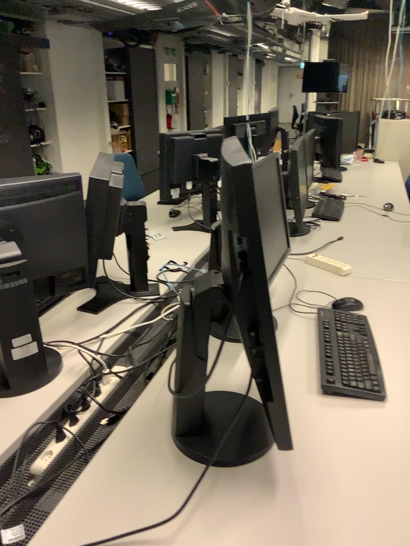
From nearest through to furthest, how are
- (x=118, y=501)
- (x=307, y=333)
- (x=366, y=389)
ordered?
(x=118, y=501) < (x=366, y=389) < (x=307, y=333)

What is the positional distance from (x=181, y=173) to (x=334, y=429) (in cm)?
175

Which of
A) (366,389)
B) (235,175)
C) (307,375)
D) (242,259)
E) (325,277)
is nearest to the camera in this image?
(235,175)

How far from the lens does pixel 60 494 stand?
40.6 inches

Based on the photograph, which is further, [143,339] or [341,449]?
[143,339]

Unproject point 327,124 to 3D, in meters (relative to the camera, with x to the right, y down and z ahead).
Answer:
(0.98, -1.20, 3.81)

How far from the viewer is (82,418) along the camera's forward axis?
1.21 meters

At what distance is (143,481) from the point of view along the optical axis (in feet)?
3.18

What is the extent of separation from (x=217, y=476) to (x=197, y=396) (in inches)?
6.7

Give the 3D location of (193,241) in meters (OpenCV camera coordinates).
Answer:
(-0.06, -0.16, 2.44)

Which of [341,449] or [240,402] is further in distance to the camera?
[240,402]

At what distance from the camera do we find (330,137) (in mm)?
3907

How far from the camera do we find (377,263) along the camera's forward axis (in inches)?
83.2

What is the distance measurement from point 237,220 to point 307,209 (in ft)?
7.08

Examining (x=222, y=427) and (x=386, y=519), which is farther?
(x=222, y=427)

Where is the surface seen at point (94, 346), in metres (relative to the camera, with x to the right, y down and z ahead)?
(-0.34, 0.22, 1.45)

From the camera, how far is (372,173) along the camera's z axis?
4050 millimetres

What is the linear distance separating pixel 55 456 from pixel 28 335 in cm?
35

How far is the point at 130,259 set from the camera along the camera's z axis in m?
1.76

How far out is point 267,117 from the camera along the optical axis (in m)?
3.78

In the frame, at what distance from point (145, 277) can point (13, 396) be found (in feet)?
2.42

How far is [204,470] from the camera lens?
0.99 meters

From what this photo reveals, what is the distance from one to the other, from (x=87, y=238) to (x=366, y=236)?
5.23ft
